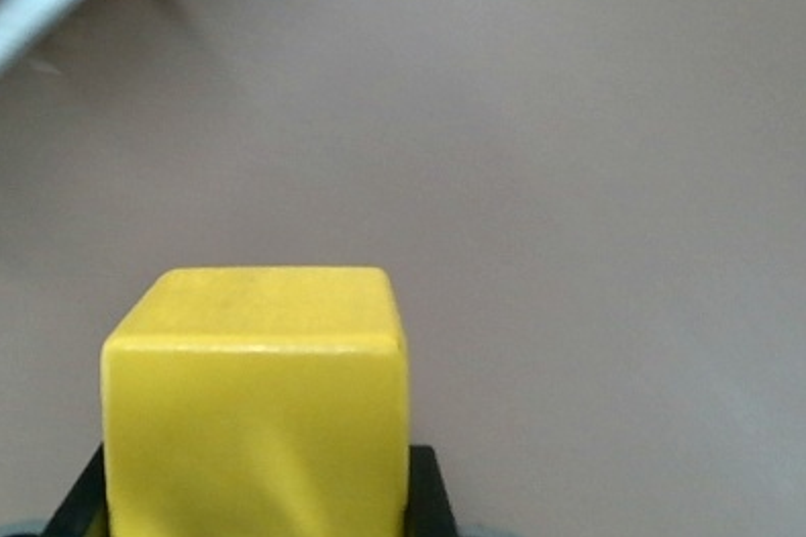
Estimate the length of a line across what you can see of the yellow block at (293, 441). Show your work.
True size ≈ 5.1 cm
Opposite edges: (105, 441), (409, 441)
Size in pixels = 409 − 105 = 304 px
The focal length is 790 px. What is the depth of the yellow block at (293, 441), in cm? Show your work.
Distance = focal length × true size ÷ size in pixels = 790 × 5.1 ÷ 304 = 13.3 cm
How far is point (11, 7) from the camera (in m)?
0.292
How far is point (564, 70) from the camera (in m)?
0.433
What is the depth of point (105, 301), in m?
0.456
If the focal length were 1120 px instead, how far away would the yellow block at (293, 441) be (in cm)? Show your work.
Distance = focal length × true size ÷ size in pixels = 1120 × 5.1 ÷ 304 = 18.8 cm
